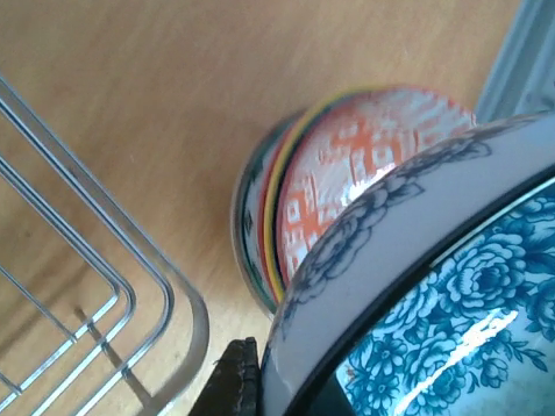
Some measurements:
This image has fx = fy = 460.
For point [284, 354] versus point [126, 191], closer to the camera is point [284, 354].
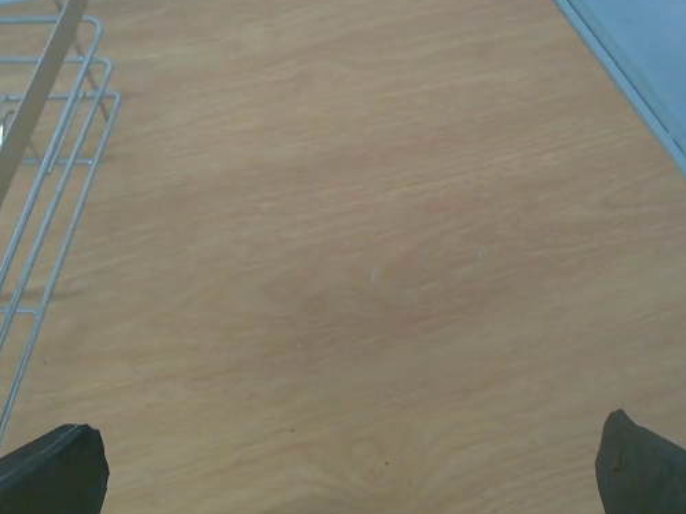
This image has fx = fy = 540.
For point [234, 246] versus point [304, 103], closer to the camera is point [234, 246].
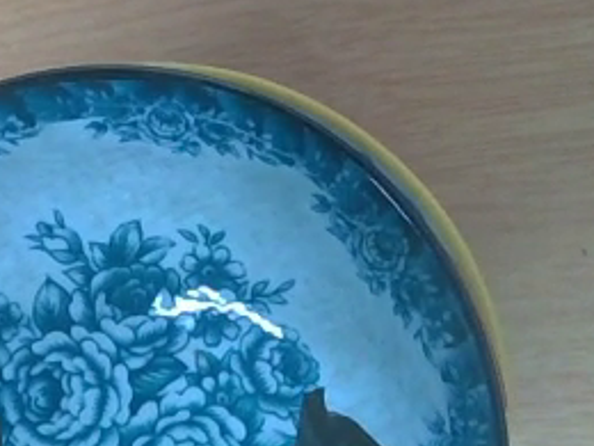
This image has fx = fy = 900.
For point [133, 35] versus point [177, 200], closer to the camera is point [177, 200].
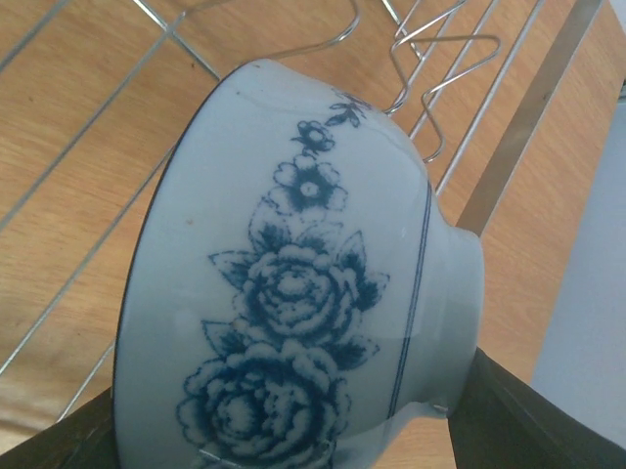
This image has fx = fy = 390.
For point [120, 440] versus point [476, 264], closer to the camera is point [120, 440].
